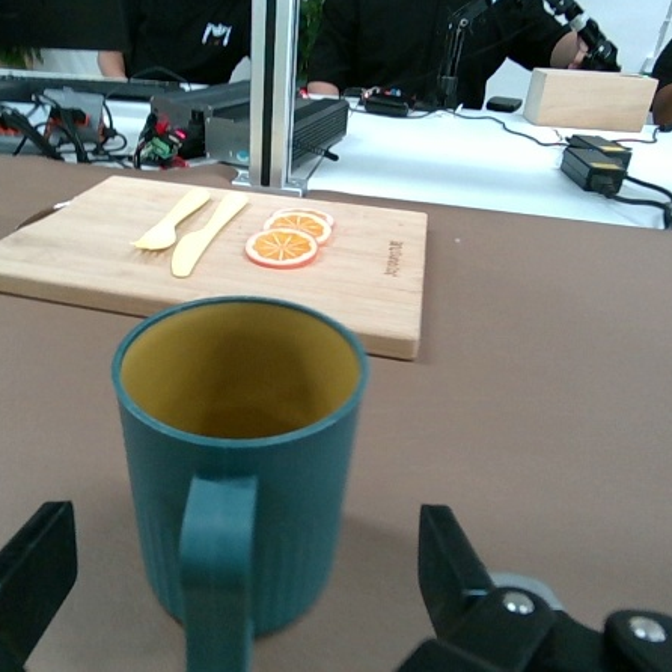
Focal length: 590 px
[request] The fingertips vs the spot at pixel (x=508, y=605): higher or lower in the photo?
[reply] higher
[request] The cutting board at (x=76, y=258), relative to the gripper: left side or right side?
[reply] left
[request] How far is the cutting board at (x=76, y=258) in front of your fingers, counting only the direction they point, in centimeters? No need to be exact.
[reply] 28 cm
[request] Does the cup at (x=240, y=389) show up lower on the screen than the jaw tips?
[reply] no
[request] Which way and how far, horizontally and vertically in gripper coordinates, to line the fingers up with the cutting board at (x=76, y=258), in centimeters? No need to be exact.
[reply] 14 cm left, 8 cm up
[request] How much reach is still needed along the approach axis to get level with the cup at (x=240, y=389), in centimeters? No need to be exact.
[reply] 7 cm
